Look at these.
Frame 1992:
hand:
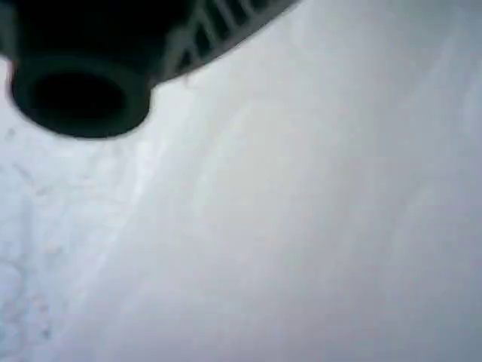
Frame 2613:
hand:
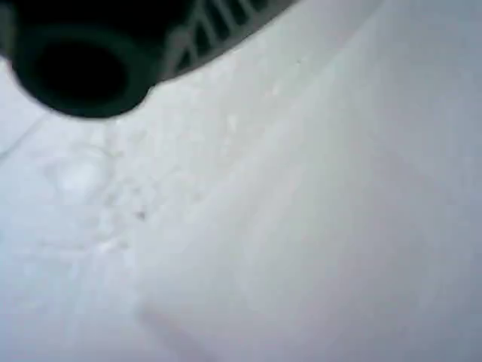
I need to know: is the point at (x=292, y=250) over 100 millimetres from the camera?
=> Yep
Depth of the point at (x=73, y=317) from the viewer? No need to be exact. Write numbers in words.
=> Two hundred fifty-two millimetres
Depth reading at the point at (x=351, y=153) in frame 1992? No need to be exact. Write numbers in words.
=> Two hundred fifty-nine millimetres
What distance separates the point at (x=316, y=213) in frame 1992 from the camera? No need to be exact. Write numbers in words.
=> Two hundred sixty-four millimetres
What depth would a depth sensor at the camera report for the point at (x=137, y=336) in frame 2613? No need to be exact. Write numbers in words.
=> Two hundred fifty-seven millimetres
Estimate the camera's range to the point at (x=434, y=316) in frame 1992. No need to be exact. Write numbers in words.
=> Two hundred eighty-three millimetres
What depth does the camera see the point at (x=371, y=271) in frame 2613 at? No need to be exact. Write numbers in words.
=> Two hundred forty-nine millimetres
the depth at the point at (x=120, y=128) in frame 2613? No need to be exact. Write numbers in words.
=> Two hundred nineteen millimetres
